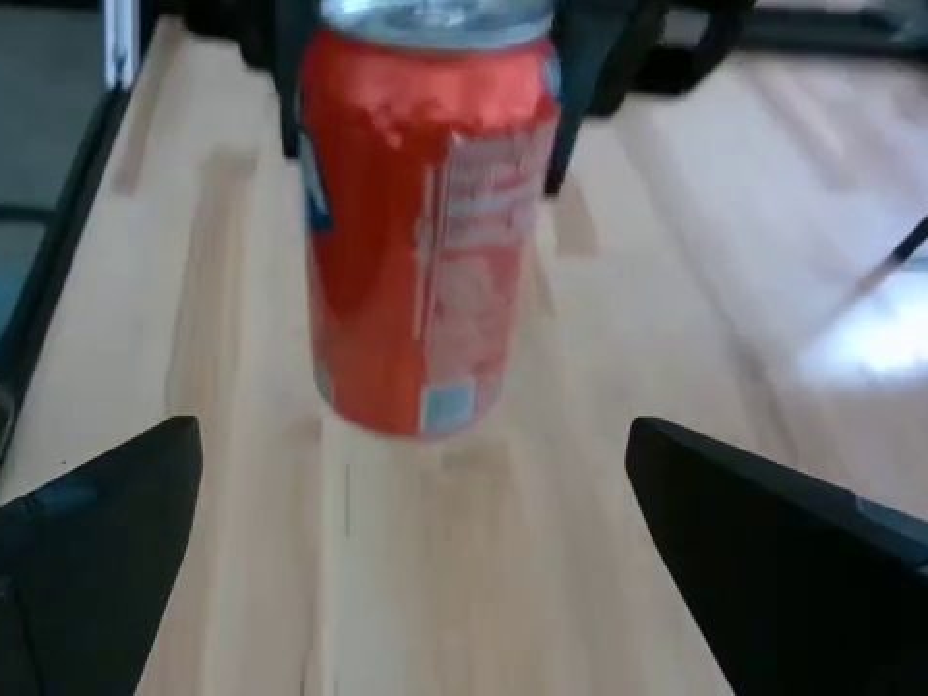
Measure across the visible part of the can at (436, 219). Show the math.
True span ≈ 5.6 cm
Opposite edges: (310, 219), (532, 219)
Span in pixels = 532 − 310 = 222 px
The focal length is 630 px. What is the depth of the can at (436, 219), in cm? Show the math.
Depth = focal length × true span ÷ span in pixels = 630 × 5.6 ÷ 222 = 15.9 cm
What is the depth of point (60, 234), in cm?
36.6
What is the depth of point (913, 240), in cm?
40.1
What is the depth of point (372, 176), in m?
0.143
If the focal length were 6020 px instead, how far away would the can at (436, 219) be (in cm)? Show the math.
Depth = focal length × true span ÷ span in pixels = 6020 × 5.6 ÷ 222 = 151.9 cm
